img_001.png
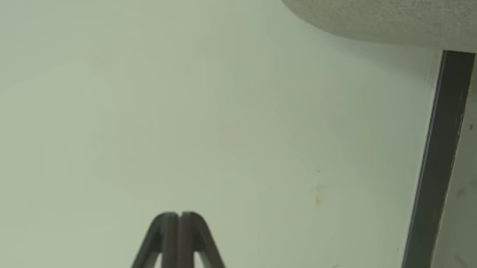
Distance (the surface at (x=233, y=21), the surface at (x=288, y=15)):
2.8 inches.
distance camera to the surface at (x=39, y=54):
20.6 inches.
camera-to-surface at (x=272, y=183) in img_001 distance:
25.6 inches.
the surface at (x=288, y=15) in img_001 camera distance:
23.4 inches.
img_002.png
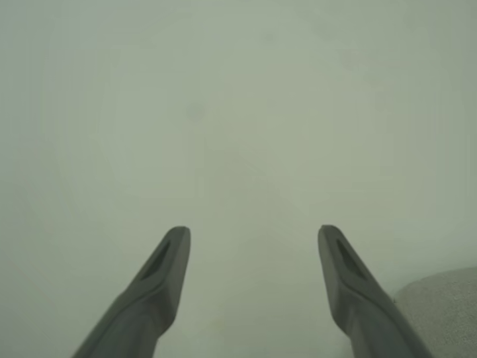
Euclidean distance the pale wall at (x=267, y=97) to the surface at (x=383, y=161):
7.0 inches.
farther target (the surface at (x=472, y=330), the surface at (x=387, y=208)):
The surface at (x=387, y=208).
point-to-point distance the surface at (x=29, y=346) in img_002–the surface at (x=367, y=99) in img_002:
31.7 inches.
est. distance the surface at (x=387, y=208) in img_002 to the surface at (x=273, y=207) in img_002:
6.4 inches.
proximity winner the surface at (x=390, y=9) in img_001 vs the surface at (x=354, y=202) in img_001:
The surface at (x=390, y=9) in img_001.
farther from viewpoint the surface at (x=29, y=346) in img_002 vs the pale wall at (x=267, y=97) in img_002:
The surface at (x=29, y=346) in img_002.
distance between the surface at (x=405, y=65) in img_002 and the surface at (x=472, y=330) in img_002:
12.1 inches.
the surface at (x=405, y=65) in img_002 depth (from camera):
15.8 inches.
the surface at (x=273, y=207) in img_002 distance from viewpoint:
19.1 inches.
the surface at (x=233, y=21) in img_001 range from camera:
22.7 inches.
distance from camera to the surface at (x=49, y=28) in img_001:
20.5 inches.
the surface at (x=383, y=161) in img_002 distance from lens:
17.1 inches.
